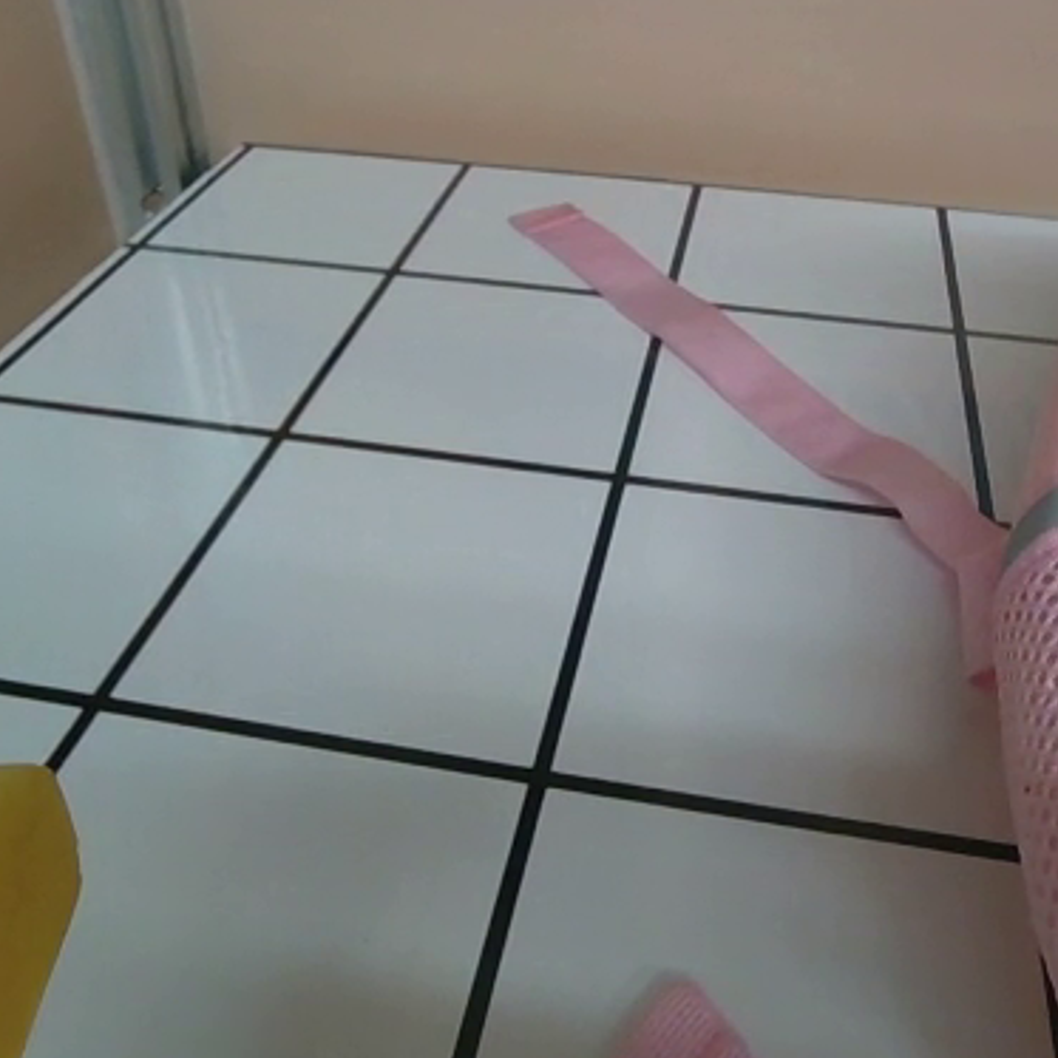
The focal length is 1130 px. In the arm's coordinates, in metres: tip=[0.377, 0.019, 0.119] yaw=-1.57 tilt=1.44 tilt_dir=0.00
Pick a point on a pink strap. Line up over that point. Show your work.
Pink strap: pixel (758, 387)
Going straight down, the gripper lands: below the image
Gap right in the image ≈ 0.046 m
Gap up in the image ≈ 0.237 m
Image right, in the arm's axes = (cos(yaw), sin(yaw)) = (cos(-1.57), sin(-1.57)) = (0.001, -1.000)
Image up, in the arm's axes = (-sin(yaw), cos(yaw)) = (1.000, 0.001)
Move = gap right × image right + gap up × image up = 0.046 × (0.001, -1.000) + 0.237 × (1.000, 0.001) = (0.237, -0.046) m
Target = tip + move = (0.377, 0.019) + (0.237, -0.046) = (0.614, -0.027) m
Distance to move = √(0.237² + (-0.046)²) = 0.241 m
Lined up already (within 0.02 m)? 0.241 ≥ 0.02, so no
